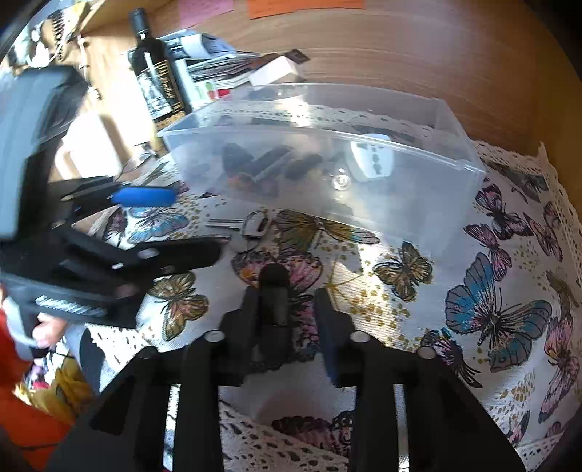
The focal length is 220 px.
estimated depth of the surface at (215, 248) ... 12.5 centimetres.
which farther the surface at (429, 85) vs the surface at (366, 199) ... The surface at (429, 85).
camera depth of the surface at (294, 69) ... 27.8 centimetres.
the surface at (343, 153) observed depth ... 11.6 centimetres.
